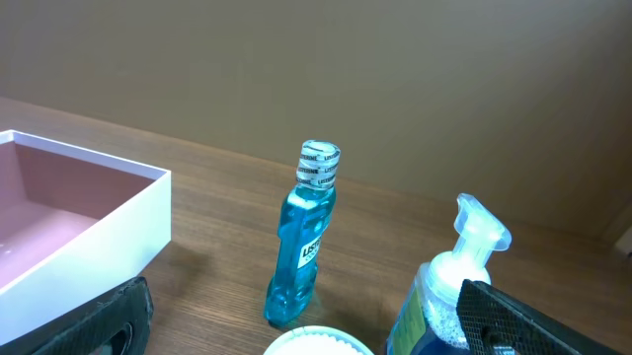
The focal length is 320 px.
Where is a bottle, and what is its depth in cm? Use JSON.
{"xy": [310, 200], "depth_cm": 25.1}
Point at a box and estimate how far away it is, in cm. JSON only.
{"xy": [86, 198], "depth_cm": 36.9}
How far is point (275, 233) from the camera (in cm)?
43.1
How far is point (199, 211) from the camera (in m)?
0.442
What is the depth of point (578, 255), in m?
0.536
